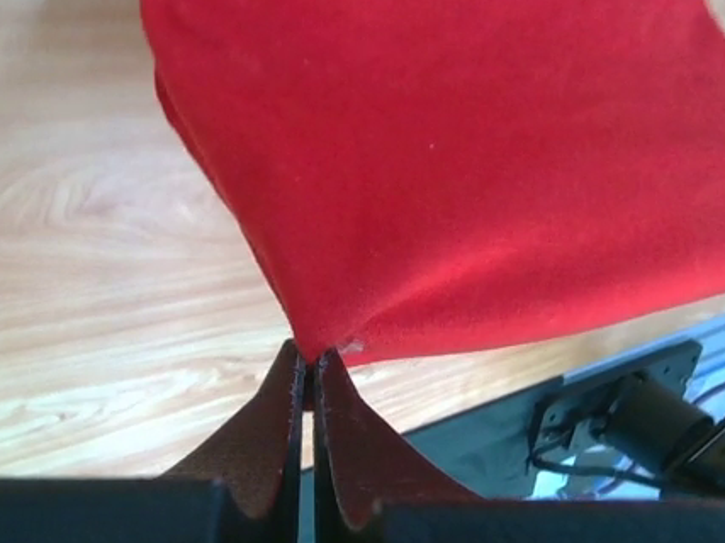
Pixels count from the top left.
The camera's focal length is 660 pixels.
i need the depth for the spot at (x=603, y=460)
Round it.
56cm
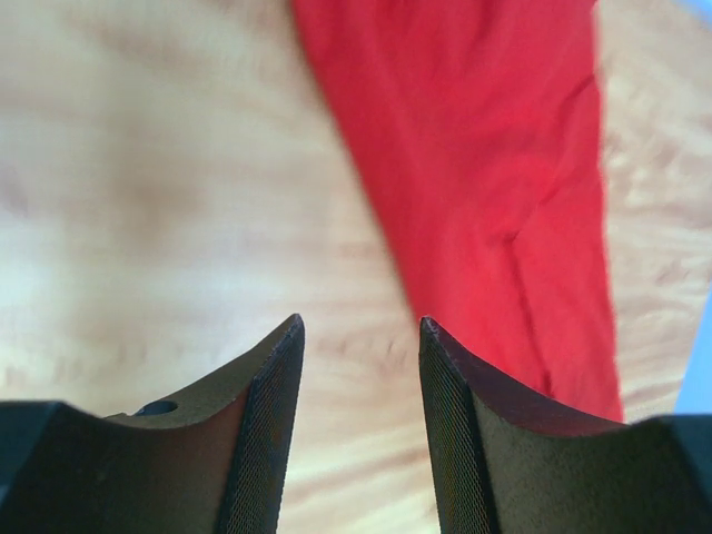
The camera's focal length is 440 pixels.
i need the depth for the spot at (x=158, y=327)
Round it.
23cm
